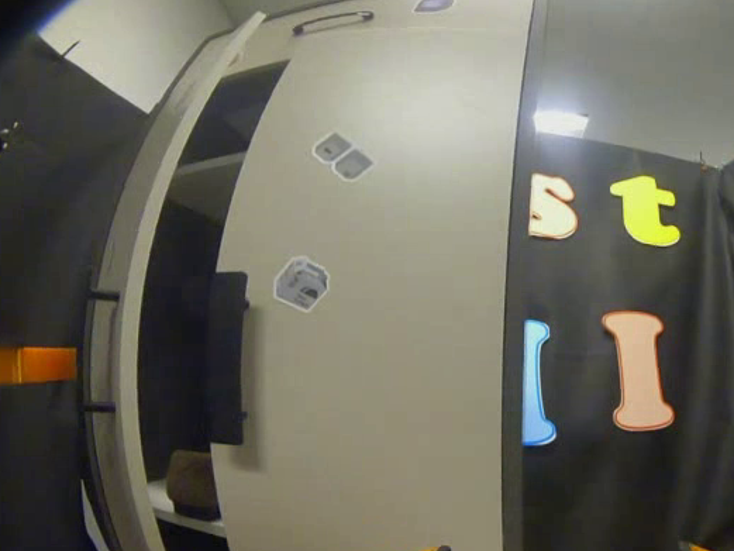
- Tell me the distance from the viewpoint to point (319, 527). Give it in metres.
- 0.335 metres
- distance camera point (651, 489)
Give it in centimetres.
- 69.7 centimetres
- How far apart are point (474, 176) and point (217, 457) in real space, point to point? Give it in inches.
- 14.1 inches
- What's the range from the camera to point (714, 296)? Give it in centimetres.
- 80.1 centimetres
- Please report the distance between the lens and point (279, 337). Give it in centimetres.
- 37.6 centimetres
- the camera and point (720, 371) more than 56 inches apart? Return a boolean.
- false
